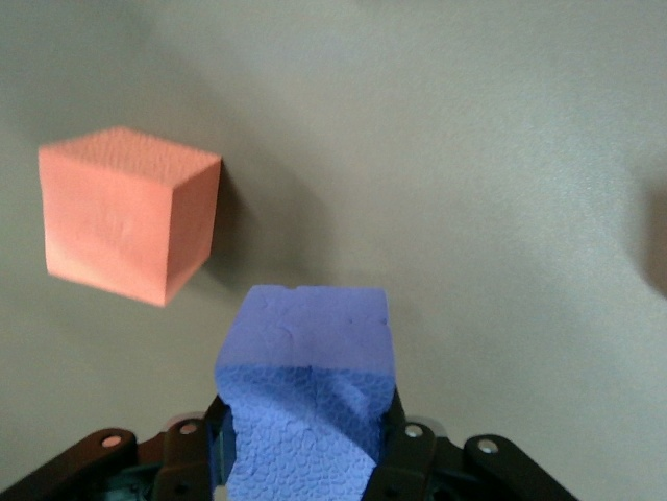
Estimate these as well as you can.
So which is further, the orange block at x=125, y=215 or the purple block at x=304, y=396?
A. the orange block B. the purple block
A
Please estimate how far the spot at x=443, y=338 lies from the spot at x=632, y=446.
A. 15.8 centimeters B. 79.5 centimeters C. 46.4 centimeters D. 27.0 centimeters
A
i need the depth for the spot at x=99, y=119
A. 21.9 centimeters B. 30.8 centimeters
A
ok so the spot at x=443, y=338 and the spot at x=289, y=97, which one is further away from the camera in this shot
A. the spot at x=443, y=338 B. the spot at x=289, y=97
A
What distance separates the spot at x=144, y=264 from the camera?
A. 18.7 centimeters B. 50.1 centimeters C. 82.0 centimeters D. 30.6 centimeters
A
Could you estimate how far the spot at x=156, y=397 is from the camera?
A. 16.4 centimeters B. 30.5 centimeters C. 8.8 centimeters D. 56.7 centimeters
B
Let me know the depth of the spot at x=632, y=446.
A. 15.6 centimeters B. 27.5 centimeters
B
